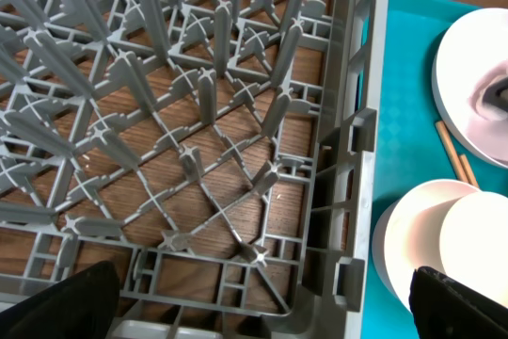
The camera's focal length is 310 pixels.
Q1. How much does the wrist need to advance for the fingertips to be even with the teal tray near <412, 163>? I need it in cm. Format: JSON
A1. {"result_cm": 20.7}

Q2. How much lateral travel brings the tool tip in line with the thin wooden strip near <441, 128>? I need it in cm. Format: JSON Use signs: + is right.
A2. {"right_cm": 18.0}

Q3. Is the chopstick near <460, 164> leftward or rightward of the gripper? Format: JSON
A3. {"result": "right"}

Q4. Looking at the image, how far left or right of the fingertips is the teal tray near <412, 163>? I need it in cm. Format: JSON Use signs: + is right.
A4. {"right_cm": 14.6}

